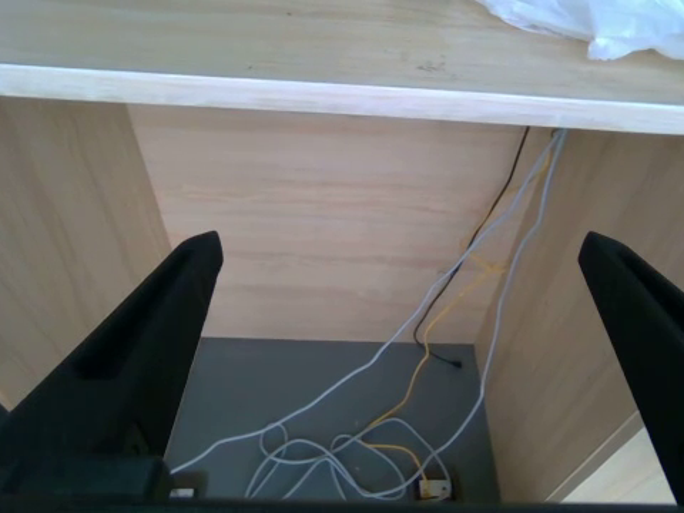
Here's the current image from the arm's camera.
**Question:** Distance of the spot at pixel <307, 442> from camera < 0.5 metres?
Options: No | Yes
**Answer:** No

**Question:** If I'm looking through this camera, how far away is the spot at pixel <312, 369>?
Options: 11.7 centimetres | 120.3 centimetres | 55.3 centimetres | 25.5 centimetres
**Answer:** 120.3 centimetres

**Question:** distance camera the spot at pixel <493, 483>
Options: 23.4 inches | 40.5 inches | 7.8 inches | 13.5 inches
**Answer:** 40.5 inches

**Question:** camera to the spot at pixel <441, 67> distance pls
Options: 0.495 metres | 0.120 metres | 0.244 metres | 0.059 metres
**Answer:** 0.244 metres

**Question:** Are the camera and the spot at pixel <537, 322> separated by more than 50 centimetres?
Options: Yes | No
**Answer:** Yes

